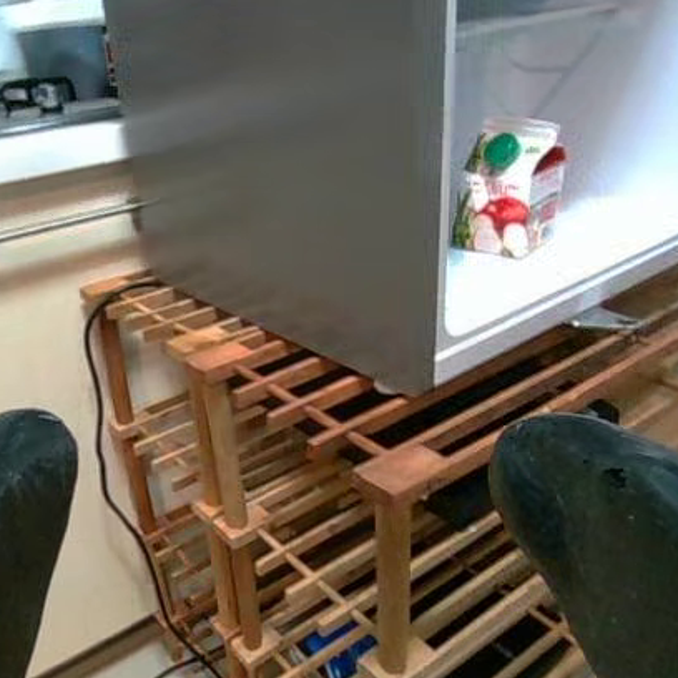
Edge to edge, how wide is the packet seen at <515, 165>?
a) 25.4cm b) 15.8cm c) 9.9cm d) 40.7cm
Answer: c)
